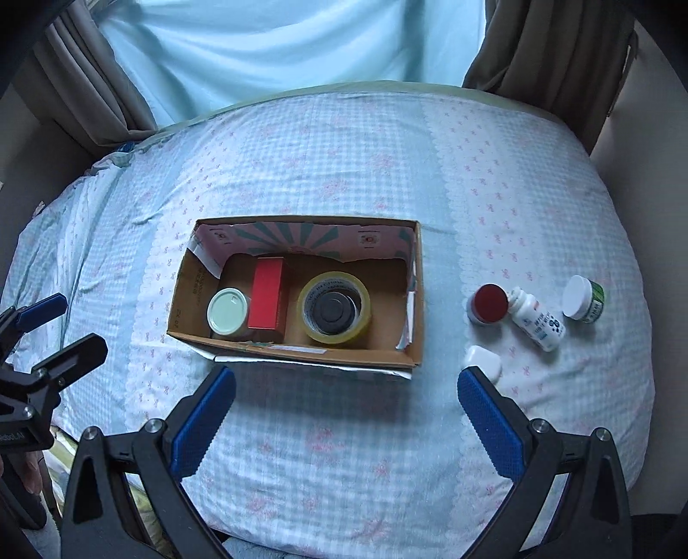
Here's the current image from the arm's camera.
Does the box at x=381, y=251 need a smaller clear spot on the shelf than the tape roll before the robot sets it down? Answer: no
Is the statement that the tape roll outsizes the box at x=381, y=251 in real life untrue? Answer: yes
